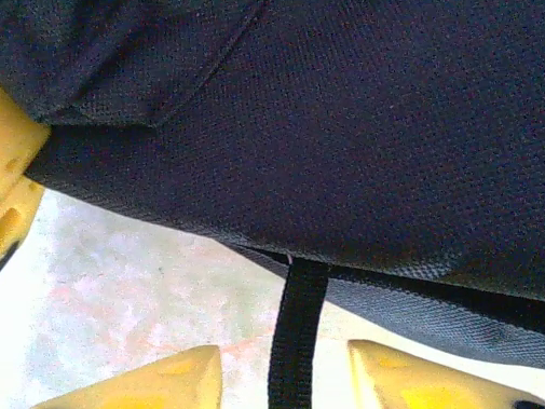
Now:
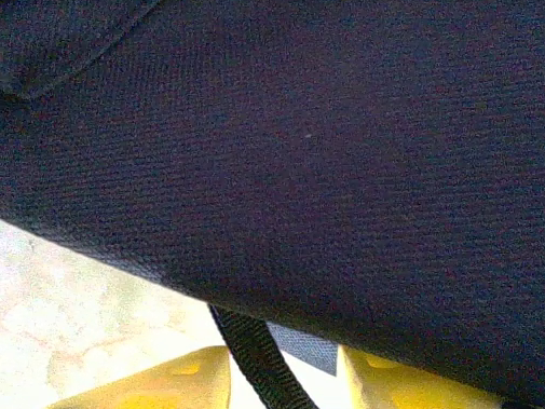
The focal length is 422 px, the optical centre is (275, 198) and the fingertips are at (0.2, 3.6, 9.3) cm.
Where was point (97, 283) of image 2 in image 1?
[218, 296]
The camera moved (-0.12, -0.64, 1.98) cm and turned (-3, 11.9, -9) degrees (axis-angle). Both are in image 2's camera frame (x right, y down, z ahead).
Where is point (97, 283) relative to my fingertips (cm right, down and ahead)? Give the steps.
Match in image 1: (218, 296)
Lens distortion: small
Corrected for the turn = (218, 296) rotated by (3, -11.9, 9) degrees = (112, 260)
Shift in y = 260 − 283 = -23 px
Pixels from centre = 260 − 198 = 62 px
Depth = (focal length × move down − pixels from centre × move ahead) / shift = (422 × (-0.64) − 62 × 1.98) / (-23) = (-270.08 − 122.76) / (-23) = -392.84 / (-23) = 17.1 cm
Right of the camera = (x − centre x) × depth / focal length = (97 − 275) × 17.1 / 422 = -7.2 cm
Down from the camera = (y − centre y) × depth / focal length = (283 − 198) × 17.1 / 422 = 3.4 cm
Offset = (right, down, depth) − fingertips = (-7.2, 3.4, 17.1) − (0.2, 3.6, 9.3) = (-7.4, -0.2, 7.8) cm
Between the fingers? no
